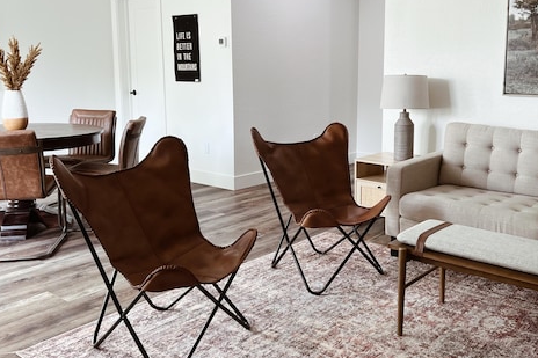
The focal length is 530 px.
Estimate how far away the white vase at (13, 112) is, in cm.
402.0
